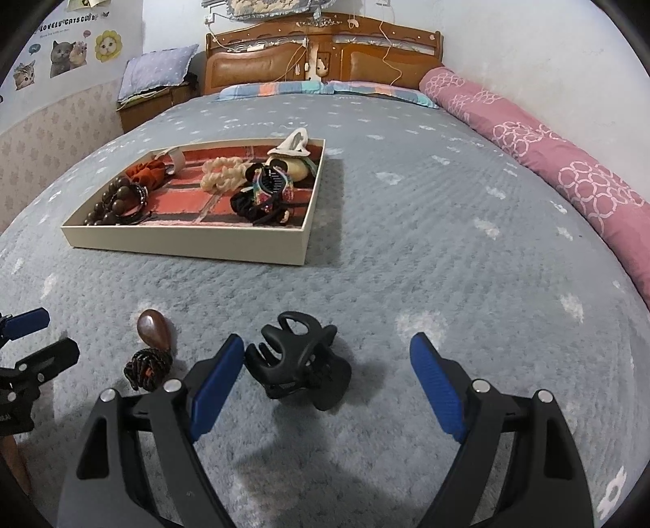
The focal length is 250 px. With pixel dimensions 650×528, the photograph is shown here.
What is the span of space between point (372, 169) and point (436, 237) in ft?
0.53

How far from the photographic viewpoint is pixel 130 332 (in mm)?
142

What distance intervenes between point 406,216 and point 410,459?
220 mm

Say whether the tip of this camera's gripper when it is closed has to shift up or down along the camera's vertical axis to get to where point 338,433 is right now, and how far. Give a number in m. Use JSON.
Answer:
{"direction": "down", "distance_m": 0.050}

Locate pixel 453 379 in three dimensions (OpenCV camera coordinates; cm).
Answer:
(4.6, 4.0, 7.4)

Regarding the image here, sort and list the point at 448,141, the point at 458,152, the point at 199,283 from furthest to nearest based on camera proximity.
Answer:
1. the point at 448,141
2. the point at 458,152
3. the point at 199,283

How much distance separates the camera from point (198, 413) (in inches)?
2.38

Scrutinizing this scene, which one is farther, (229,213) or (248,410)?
(229,213)

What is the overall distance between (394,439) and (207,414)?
94 millimetres

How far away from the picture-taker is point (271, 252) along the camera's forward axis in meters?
0.19

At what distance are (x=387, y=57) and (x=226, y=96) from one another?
1114 mm

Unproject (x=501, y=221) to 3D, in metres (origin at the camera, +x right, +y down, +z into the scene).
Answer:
(0.224, -0.058, 0.258)

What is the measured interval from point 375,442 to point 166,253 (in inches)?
8.69

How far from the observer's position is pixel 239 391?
0.12 meters

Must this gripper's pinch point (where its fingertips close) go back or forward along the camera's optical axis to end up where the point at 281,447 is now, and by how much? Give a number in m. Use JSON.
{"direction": "back", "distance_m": 0.028}

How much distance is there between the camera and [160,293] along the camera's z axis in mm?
170

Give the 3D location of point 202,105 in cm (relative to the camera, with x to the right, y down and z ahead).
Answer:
(-66.3, -87.0, 102.3)

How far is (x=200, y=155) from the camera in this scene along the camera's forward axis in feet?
1.17

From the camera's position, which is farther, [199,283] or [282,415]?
[199,283]

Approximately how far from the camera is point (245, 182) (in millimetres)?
267

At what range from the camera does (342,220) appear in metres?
0.24

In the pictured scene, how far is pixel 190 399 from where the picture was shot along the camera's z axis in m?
0.06

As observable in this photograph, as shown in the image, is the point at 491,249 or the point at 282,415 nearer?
the point at 282,415

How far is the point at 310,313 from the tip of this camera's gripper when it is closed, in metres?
0.04

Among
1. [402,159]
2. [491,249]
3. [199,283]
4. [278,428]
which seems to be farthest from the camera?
[402,159]

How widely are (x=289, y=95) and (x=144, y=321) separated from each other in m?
1.31

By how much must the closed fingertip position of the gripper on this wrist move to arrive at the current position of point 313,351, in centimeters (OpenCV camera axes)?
(-0.7, 0.4, -1.5)
